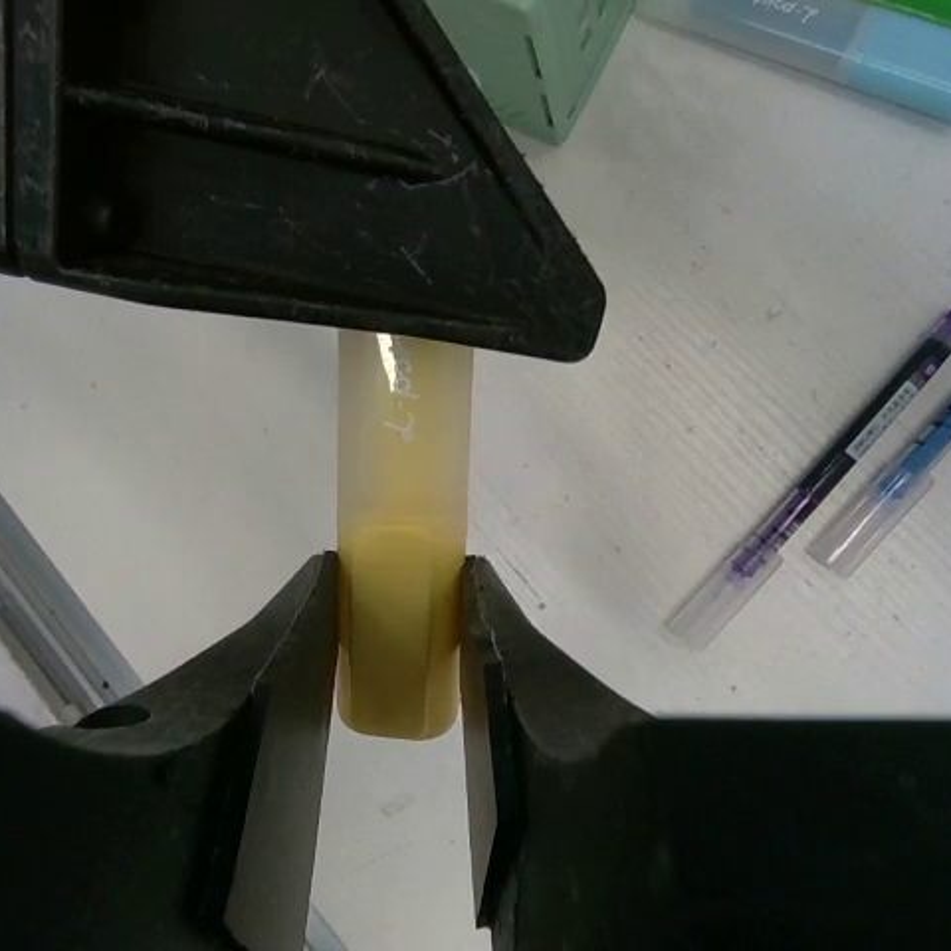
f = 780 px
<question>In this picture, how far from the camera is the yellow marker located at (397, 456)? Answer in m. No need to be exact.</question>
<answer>Around 0.13 m.</answer>
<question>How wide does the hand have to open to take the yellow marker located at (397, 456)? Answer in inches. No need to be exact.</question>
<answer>Around 1 in.</answer>
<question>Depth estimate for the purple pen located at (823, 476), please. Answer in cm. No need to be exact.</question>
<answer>Around 26 cm.</answer>
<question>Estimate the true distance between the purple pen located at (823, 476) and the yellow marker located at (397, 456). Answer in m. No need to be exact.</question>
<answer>Around 0.19 m.</answer>
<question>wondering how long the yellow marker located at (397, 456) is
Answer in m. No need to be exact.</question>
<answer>Around 0.07 m.</answer>
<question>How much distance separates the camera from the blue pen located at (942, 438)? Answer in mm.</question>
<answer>Around 250 mm.</answer>
